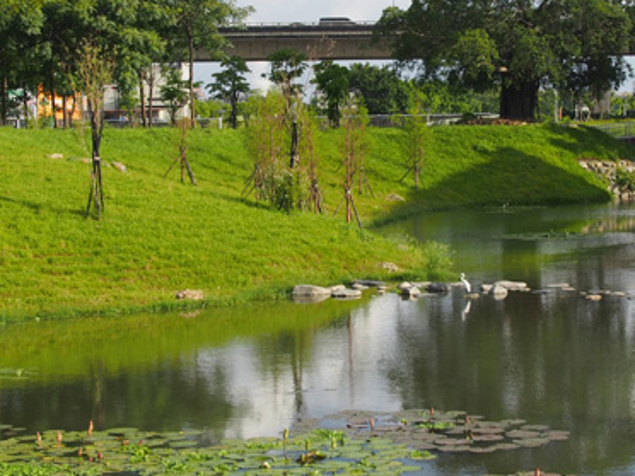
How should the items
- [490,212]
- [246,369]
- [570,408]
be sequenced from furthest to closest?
[490,212]
[246,369]
[570,408]

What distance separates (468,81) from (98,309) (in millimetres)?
43050

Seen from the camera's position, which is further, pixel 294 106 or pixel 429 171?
pixel 429 171

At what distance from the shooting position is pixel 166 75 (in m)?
70.8

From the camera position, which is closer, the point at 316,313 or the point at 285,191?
the point at 316,313

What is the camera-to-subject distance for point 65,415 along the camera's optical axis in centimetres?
1832

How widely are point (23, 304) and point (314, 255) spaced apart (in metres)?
8.26

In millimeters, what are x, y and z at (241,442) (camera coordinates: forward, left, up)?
(16345, 980, -2668)

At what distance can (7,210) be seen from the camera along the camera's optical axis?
31254 millimetres

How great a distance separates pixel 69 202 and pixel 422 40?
137ft

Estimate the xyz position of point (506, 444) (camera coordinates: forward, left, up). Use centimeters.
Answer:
(1589, -244, -266)

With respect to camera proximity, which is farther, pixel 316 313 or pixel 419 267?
pixel 419 267

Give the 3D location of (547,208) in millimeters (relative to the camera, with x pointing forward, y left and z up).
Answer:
(59927, -11338, 1417)

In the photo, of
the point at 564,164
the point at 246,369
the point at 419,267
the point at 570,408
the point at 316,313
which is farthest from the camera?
the point at 564,164

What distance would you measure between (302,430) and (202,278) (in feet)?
42.0

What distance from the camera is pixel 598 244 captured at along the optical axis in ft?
137

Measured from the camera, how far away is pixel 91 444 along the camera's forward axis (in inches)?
645

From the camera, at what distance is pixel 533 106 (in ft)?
249

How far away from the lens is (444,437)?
642 inches

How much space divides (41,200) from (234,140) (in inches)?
1038

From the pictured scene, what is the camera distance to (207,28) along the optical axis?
199ft

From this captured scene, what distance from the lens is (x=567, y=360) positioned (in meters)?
21.5

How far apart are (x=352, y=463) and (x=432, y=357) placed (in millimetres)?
7052
